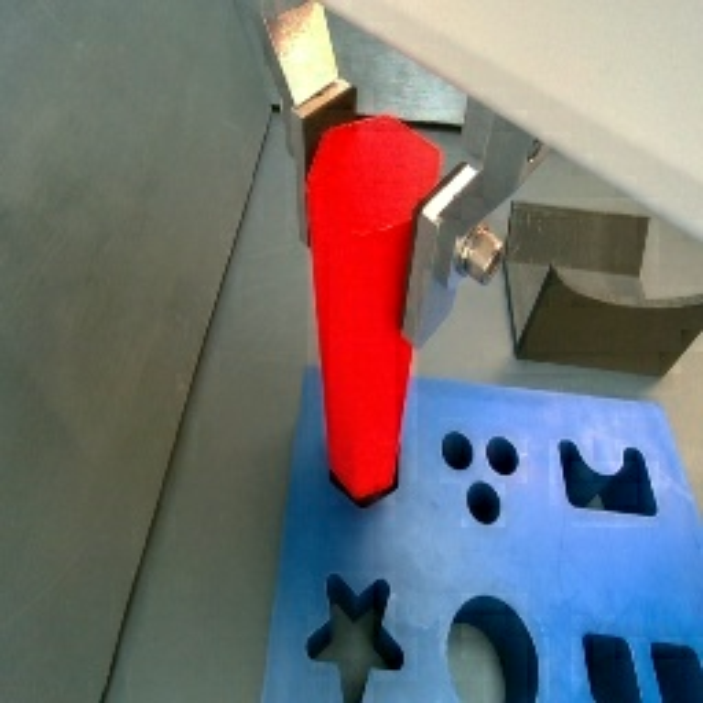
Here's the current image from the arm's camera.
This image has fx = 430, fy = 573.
### What's the camera depth reading for the surface at x=597, y=407?
26.5 centimetres

### Need depth of the surface at x=322, y=536 from the camera.
22.9 centimetres

### How far does the surface at x=251, y=495 lie from the point of view of this shot?
28.8 centimetres

### What's the straight distance from the surface at x=124, y=416 over to the surface at x=322, y=536?
14.3 centimetres

### Estimate how far from the lens the surface at x=124, y=416 is.
27.3 centimetres

### How far is the surface at x=116, y=668 from where the picture was taken?
24.2 centimetres

